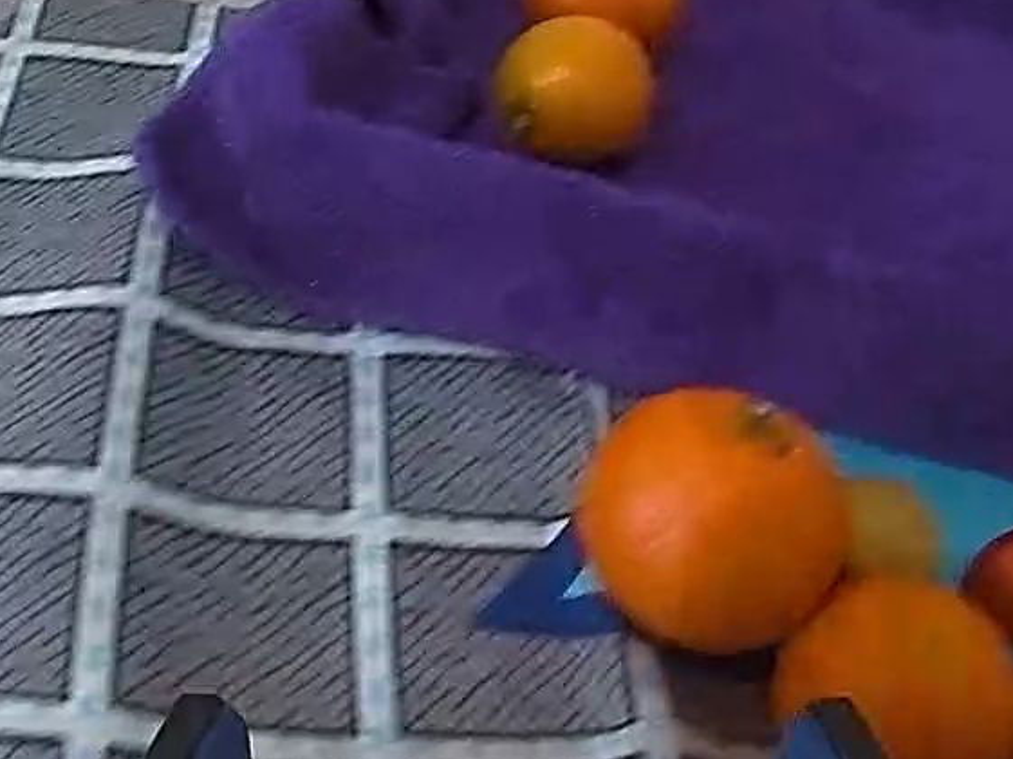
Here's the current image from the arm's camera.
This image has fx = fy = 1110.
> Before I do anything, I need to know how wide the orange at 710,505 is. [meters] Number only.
0.041
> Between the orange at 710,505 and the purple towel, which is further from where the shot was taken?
purple towel
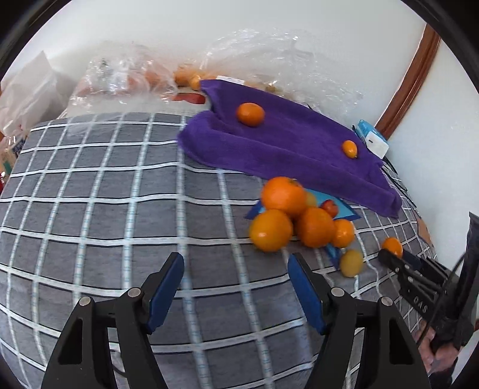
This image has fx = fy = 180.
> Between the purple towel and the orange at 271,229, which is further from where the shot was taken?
purple towel
